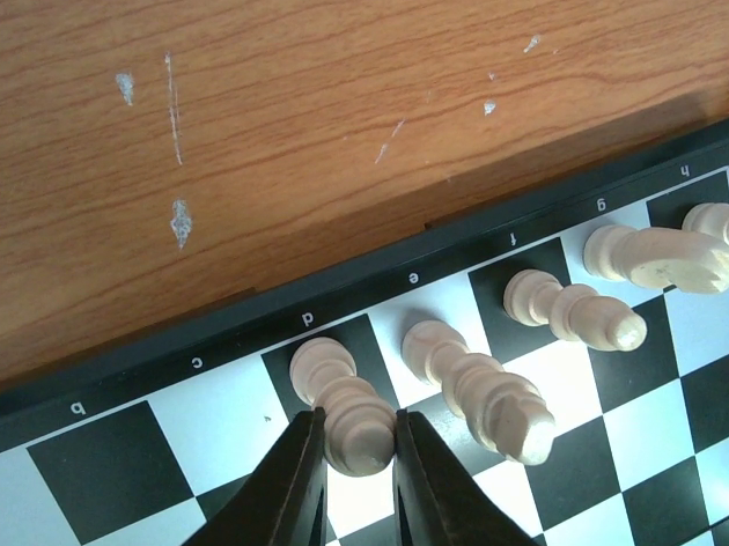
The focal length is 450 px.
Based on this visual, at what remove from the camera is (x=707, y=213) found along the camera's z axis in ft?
0.46

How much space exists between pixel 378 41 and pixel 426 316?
8.2 cm

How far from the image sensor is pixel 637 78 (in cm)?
15.4

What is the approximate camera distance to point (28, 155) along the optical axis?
0.12 meters

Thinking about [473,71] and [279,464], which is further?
[473,71]

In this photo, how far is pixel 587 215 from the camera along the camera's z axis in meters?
0.14

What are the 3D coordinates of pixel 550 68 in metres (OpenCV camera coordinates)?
(0.060, -0.066, 0.146)

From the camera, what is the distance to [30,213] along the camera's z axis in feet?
0.39

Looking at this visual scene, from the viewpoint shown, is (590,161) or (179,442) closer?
(179,442)

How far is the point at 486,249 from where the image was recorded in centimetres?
13.2

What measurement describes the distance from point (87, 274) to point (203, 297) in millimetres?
32

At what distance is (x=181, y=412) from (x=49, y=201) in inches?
2.66

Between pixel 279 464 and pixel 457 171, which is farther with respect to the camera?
pixel 457 171

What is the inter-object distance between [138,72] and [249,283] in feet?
0.21

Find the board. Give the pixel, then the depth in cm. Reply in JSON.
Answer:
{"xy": [96, 459], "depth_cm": 11.7}

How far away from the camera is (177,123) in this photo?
125 millimetres

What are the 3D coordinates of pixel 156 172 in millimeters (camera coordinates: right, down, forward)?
(-58, -28, 126)

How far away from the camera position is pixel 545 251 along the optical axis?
0.14 m
